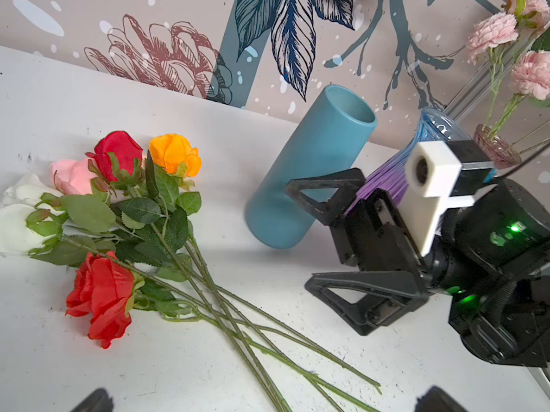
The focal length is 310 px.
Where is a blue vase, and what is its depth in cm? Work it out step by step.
Pixel: (321, 151)
Edges: (260, 241), (358, 96)
Span in pixels = √((358 − 260)² + (241 − 96)²) = 175 px
True span ≈ 22.1 cm
Depth = focal length × true span ÷ span in pixels = 310 × 22.1 ÷ 175 = 39.1 cm
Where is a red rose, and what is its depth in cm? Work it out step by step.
Pixel: (105, 282)
Edges: (75, 285), (129, 317)
Span in pixels = √((129 − 75)² + (317 − 285)²) = 63 px
True span ≈ 5.5 cm
Depth = focal length × true span ÷ span in pixels = 310 × 5.5 ÷ 63 = 27.1 cm
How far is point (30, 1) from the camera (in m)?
0.457
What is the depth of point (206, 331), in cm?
35.5
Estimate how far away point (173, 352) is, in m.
0.327
